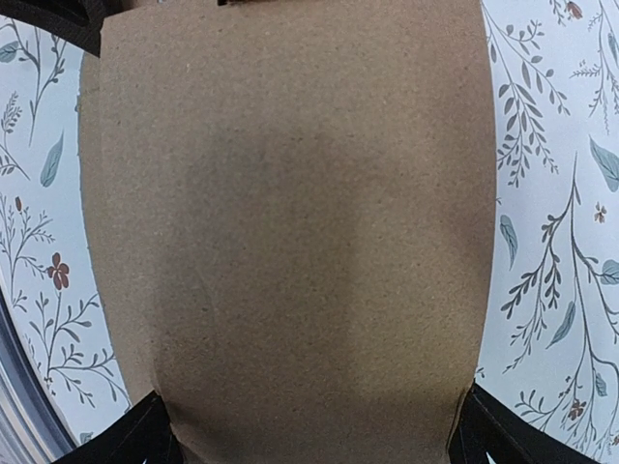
How much further from the camera does the point at (126, 347) appear to be than the point at (459, 426)? Reply in plain English.
The point at (126, 347) is 6.3 cm farther back.
please estimate depth for the point at (292, 100)
Reply in plain English.
That's 6.4 cm.
Is the point at (576, 177) nearer the camera than the point at (349, 279), or is it the reverse? Reply in plain English.
The point at (349, 279) is the nearer one.
how far apart the point at (235, 363) and the point at (126, 347)
Reply in plain English.
Close to 10.5 cm.
Depth of the point at (80, 297) from the viewer? Reply in plain English.
Looks like 14.0 cm.
Find out if the point at (235, 363) is farther than 4 cm from the camera
yes
